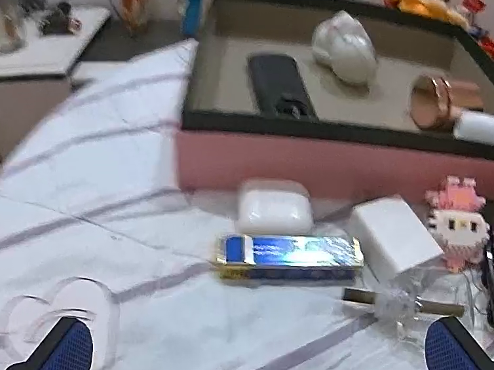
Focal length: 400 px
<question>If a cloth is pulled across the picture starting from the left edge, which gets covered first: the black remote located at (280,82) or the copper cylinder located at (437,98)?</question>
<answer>the black remote</answer>
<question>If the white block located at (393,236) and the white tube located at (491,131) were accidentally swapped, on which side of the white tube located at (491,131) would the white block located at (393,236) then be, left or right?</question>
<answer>right</answer>
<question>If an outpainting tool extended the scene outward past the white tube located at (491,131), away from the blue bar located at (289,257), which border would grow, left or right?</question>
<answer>right</answer>
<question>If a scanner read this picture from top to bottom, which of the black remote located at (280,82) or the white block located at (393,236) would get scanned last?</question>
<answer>the white block</answer>
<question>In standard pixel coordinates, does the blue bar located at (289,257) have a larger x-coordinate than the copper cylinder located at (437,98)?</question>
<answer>no</answer>
